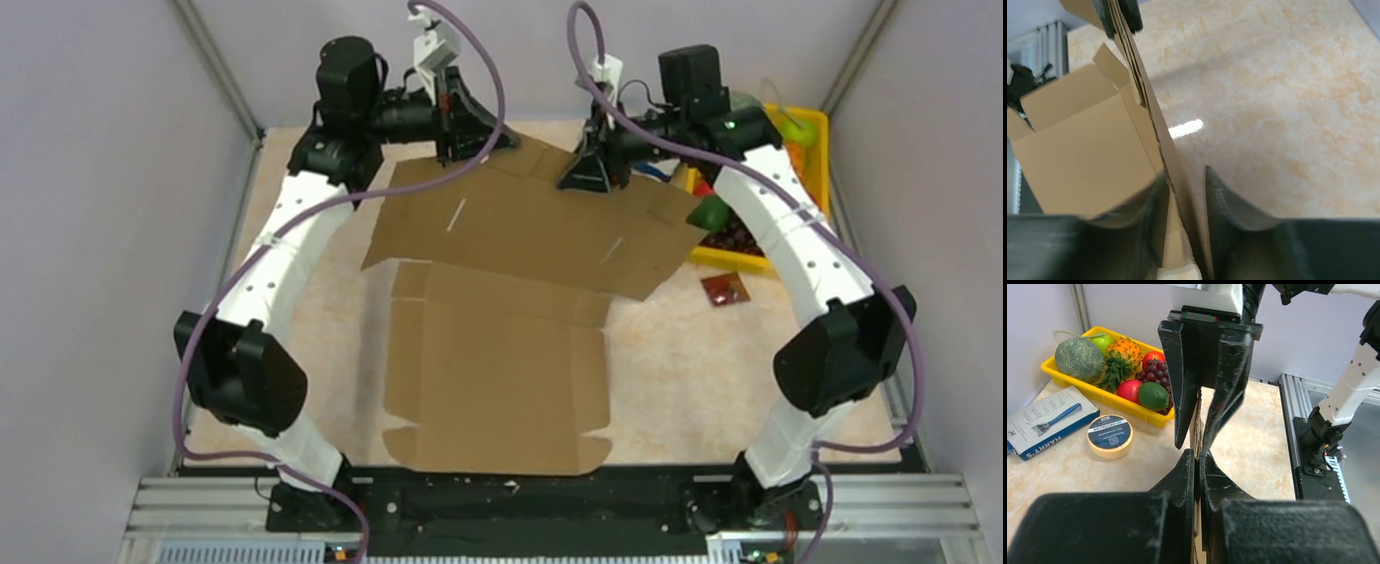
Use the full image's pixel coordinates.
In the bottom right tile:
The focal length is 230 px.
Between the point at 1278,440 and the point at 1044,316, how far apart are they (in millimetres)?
723

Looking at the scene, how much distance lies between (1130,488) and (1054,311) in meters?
0.532

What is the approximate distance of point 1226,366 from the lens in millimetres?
187

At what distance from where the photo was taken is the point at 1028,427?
0.505 metres

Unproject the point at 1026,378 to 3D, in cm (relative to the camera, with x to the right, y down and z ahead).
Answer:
(-43.2, -11.8, 57.4)

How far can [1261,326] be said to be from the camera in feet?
0.588

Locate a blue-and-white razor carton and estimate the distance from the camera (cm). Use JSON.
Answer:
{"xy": [1047, 421], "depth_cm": 52.4}

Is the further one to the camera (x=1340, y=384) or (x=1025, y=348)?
(x=1025, y=348)

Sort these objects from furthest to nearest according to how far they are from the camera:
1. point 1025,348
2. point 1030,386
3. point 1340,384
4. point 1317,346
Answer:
1. point 1317,346
2. point 1030,386
3. point 1025,348
4. point 1340,384

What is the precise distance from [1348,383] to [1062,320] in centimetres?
77.4

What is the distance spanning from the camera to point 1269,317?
70.3 cm

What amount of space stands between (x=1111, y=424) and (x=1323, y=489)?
0.553 metres

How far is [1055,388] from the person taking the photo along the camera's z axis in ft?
2.056

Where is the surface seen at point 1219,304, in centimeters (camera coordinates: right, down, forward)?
(1.9, -9.5, 18.0)

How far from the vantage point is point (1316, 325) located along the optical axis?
70.7cm

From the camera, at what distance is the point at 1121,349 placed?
2.053ft

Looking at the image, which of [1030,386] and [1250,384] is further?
[1250,384]

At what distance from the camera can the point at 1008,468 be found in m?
0.477

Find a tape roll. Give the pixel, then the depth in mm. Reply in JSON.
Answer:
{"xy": [1109, 437], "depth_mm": 523}
